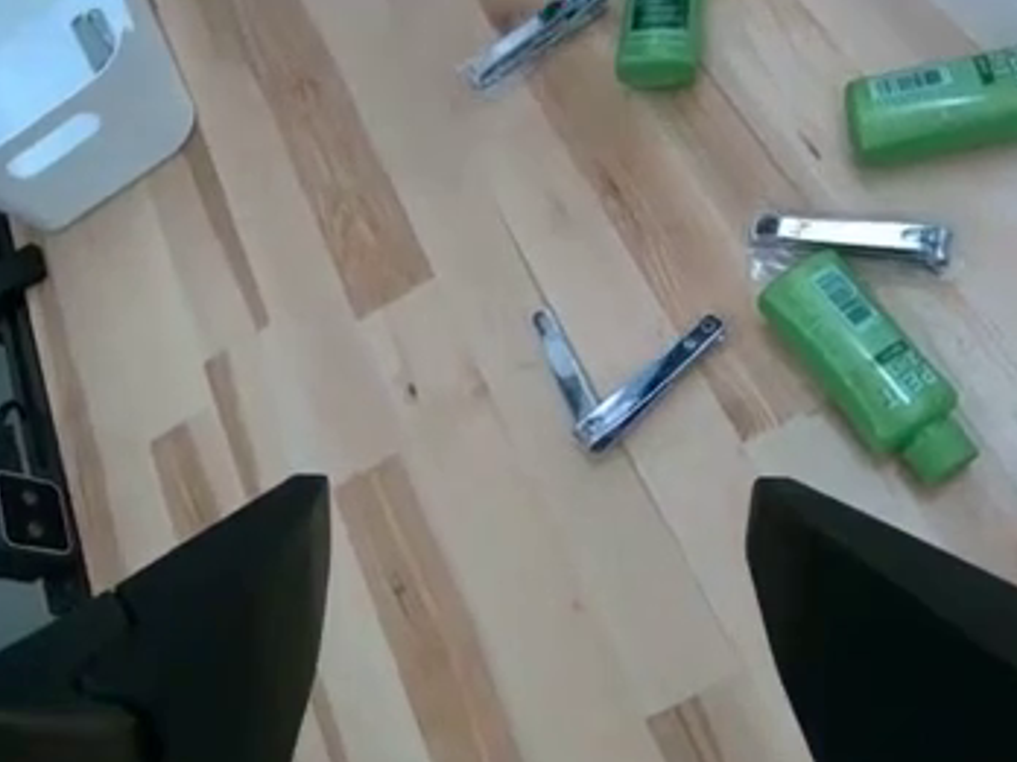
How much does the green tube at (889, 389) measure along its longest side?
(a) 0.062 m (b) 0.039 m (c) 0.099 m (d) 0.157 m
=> c
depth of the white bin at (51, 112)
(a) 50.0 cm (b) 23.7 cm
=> a
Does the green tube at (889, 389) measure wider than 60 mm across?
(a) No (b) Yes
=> a
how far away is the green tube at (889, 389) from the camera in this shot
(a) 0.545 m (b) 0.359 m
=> b
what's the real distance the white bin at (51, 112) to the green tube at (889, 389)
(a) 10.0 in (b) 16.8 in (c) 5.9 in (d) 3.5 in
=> b
